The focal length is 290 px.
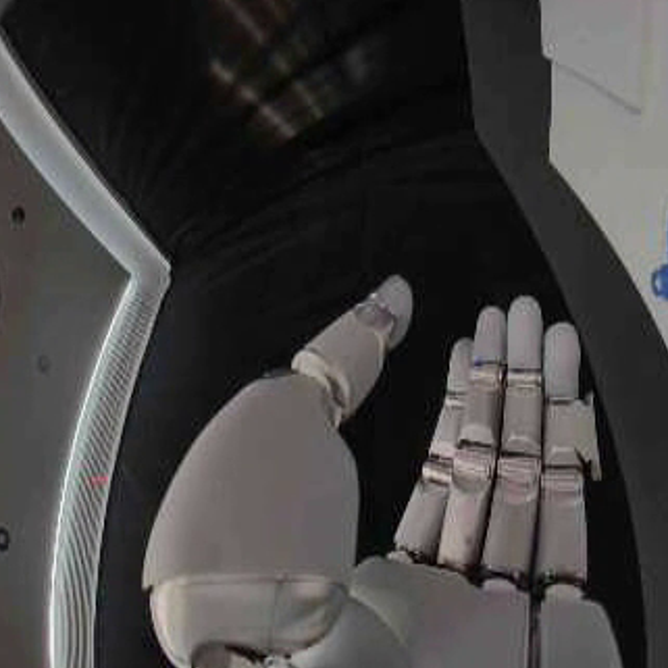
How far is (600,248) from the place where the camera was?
20.7 centimetres

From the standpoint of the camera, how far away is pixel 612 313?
7.95 inches

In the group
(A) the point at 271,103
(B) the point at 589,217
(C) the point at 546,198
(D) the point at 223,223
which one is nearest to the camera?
(B) the point at 589,217

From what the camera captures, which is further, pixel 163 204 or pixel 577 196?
pixel 163 204

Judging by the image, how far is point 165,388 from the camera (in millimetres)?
1209

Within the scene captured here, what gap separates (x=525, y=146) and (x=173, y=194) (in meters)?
1.556

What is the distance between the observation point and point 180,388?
116.2 centimetres

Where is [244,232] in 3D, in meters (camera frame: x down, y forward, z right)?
(-0.469, 1.554, -0.509)

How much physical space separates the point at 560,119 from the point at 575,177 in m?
0.058

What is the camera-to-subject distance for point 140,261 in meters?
1.452

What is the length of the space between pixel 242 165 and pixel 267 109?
0.287 metres

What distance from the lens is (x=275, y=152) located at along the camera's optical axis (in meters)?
1.327

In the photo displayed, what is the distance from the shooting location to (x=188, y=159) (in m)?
1.220

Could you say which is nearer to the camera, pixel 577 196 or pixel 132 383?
pixel 577 196

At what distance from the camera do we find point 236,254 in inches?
57.86

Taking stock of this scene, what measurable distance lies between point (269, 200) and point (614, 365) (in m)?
1.627

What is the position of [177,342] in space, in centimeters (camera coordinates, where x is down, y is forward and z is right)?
(0.8, 131.8, -78.5)

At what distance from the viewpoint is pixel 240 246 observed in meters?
1.492

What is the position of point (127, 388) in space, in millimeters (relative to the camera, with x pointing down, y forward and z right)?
(178, 1288, -1106)

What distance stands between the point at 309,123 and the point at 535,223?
3.853ft

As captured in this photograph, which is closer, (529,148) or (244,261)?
(529,148)

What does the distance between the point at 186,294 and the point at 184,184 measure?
47.1cm

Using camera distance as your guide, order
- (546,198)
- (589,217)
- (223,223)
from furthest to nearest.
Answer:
(223,223), (546,198), (589,217)
